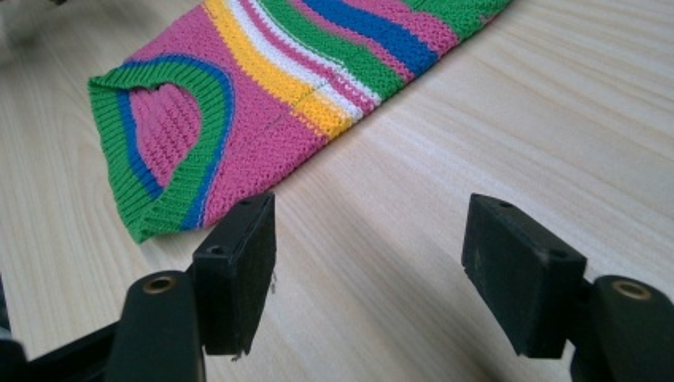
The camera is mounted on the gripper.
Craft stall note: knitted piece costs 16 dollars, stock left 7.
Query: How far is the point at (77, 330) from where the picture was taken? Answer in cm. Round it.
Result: 16
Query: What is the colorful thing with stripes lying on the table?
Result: A striped knitted fabric item
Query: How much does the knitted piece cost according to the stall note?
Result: The knitted piece costs 16 dollars.
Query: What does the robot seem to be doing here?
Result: The gripper is open above a table near a knitted item, perhaps getting ready to handle it.
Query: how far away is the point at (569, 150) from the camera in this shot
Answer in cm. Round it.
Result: 13
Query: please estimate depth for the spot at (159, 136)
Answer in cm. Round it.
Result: 19
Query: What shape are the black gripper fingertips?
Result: Blocky, with flat faces
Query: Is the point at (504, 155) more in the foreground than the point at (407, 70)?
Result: yep
